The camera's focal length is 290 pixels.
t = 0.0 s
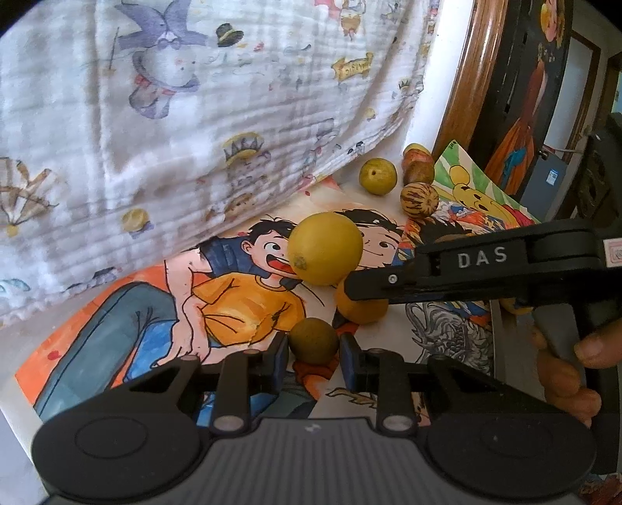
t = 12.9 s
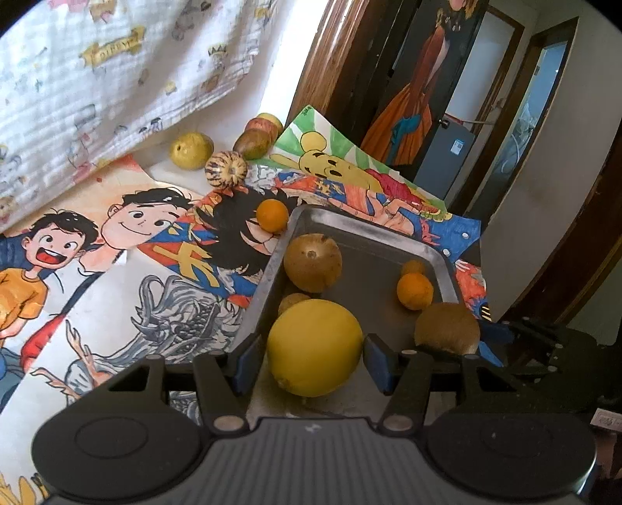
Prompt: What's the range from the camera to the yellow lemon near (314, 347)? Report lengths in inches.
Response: It's about 5 inches away.

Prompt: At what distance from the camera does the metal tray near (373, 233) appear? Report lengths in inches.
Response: Roughly 14 inches.

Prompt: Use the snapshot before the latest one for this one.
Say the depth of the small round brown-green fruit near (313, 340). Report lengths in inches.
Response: 6 inches, roughly.

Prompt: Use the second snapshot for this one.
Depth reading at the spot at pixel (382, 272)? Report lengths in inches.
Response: About 12 inches.

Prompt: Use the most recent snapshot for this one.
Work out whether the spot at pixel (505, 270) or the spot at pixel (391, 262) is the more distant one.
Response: The spot at pixel (505, 270) is more distant.

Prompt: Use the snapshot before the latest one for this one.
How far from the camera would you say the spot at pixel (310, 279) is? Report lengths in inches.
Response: About 8 inches.

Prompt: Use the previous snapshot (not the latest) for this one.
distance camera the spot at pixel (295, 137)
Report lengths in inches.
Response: 8 inches or so.

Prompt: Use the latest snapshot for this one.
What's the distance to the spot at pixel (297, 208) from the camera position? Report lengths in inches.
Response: 13 inches.

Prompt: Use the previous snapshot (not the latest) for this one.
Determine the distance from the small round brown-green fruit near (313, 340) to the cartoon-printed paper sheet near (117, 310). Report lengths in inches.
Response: ~5 inches

